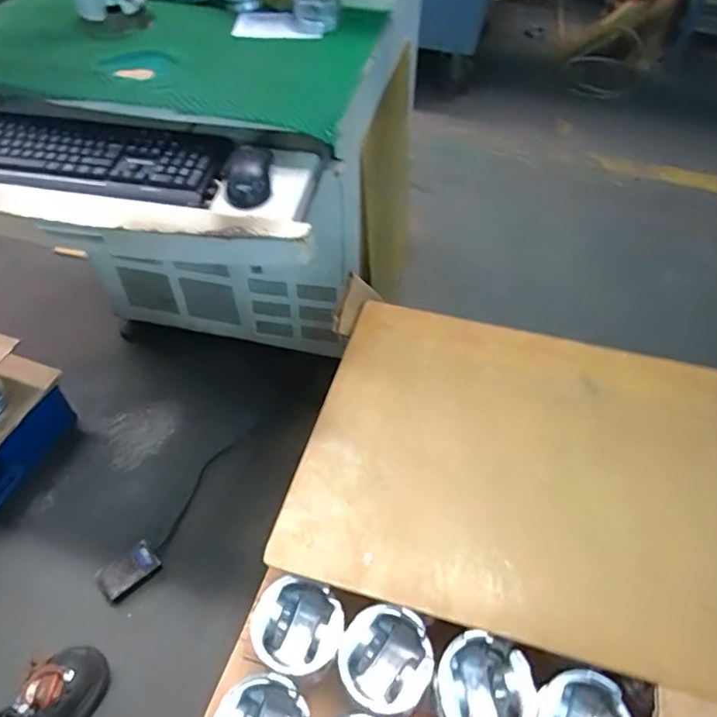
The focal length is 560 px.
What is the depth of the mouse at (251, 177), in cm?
79.7
